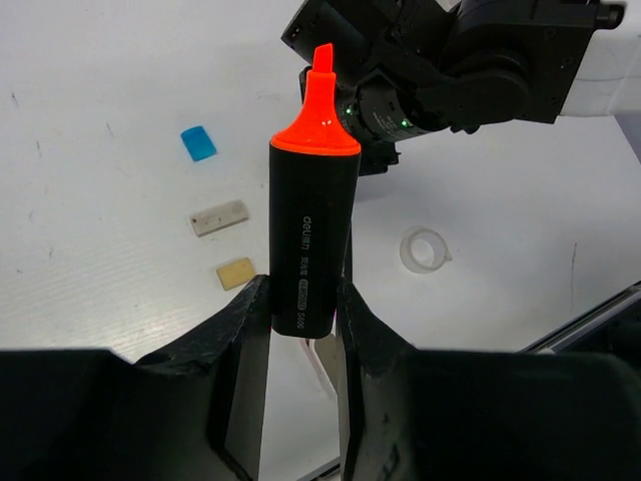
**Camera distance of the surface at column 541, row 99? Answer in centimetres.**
I'd estimate 20 cm.

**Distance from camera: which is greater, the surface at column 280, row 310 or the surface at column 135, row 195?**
The surface at column 135, row 195 is the farther one.

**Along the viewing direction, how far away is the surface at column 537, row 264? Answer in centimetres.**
50 cm, roughly.

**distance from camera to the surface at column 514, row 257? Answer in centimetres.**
Around 50 cm.

